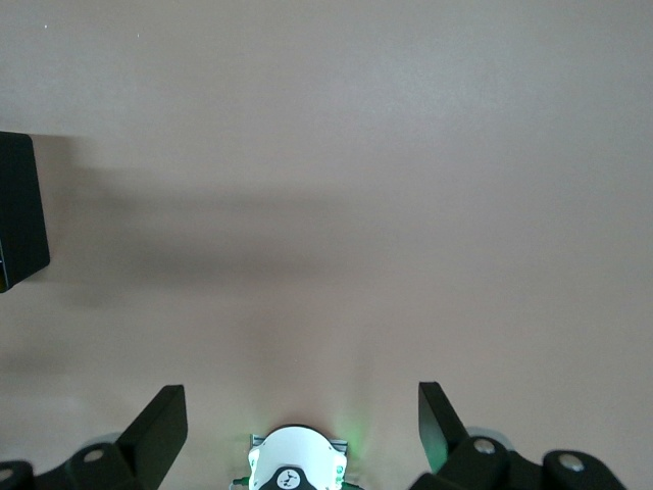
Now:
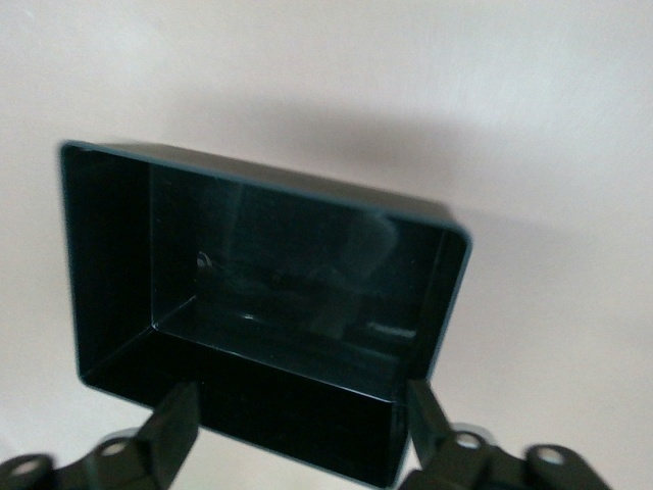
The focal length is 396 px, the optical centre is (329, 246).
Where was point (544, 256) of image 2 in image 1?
[498, 128]
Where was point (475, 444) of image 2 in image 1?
on the gripper
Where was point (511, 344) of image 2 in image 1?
[491, 190]
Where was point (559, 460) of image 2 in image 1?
on the gripper
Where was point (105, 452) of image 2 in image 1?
on the gripper
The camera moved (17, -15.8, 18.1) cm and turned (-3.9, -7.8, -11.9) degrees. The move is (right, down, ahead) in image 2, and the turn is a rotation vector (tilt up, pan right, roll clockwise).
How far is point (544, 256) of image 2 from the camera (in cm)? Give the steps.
Same point in image 1: (498, 128)
Lens distortion: small
With the camera's turn undone = (498, 128) rotated by (3.9, 7.8, 11.9) degrees = (597, 135)
Parallax in y = 135 - 256 = -121 px
Pixels from centre = 135 - 246 = -111 px
Depth = (focal length * move down - pixels from centre * move ahead) / parallax = (396 * (-15.8) - (-111) * 18.1) / (-121) = (-6256.8 - (-2009.1)) / (-121) = -4247.7 / (-121) = 35.1 cm
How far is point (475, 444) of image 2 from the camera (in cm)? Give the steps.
Same point in image 1: it moves with the camera, so can't triangulate
Depth ~ 10.4 cm
